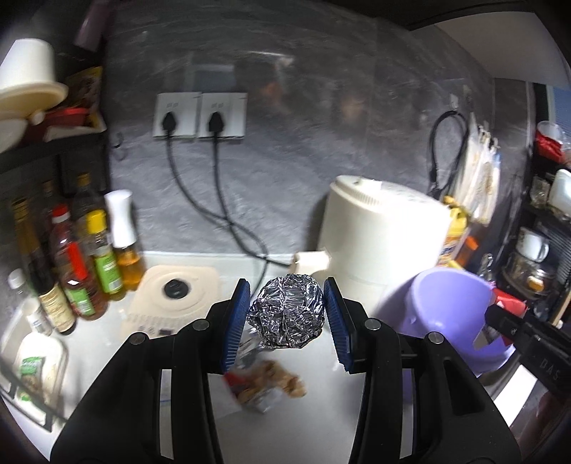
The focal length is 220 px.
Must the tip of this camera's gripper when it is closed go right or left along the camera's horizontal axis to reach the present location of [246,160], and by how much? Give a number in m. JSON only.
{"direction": "left", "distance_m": 0.073}

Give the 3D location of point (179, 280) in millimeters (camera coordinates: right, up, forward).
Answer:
(-205, -100, 383)

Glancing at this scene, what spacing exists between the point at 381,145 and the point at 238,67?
1.134 feet

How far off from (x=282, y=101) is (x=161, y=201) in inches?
12.24

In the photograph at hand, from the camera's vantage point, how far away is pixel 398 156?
46.1 cm

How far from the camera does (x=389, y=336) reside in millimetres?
65

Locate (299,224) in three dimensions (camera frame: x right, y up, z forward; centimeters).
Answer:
(3.3, 1.0, 48.5)

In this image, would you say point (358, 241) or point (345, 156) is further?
point (345, 156)

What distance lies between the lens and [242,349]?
11.16 inches

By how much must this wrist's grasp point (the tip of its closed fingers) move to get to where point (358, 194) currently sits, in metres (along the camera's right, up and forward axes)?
(0.103, 0.083, 0.160)

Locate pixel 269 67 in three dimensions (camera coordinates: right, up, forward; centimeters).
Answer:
(-2.8, 30.4, 33.2)

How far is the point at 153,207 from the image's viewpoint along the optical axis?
397 millimetres

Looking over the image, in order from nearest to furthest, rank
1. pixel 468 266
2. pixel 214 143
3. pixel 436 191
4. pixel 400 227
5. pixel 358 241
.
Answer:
1. pixel 400 227
2. pixel 358 241
3. pixel 214 143
4. pixel 436 191
5. pixel 468 266

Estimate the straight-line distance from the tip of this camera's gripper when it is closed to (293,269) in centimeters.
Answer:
24.2

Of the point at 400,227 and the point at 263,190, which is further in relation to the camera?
the point at 263,190

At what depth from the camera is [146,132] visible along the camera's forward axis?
33.2 centimetres

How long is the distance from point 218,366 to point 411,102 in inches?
23.41

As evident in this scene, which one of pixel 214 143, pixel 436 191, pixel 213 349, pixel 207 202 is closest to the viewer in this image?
pixel 213 349

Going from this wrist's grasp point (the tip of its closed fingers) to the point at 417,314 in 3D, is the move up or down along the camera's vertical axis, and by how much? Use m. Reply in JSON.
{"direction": "down", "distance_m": 0.062}

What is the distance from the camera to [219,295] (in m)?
0.390

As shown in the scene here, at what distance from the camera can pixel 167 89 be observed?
306mm

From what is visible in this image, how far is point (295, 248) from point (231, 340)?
43.6 cm

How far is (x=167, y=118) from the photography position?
0.321 metres

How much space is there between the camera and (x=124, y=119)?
30.5cm

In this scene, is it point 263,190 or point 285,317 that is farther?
point 263,190

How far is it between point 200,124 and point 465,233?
0.845 meters

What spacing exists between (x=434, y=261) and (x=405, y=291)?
7.6 cm
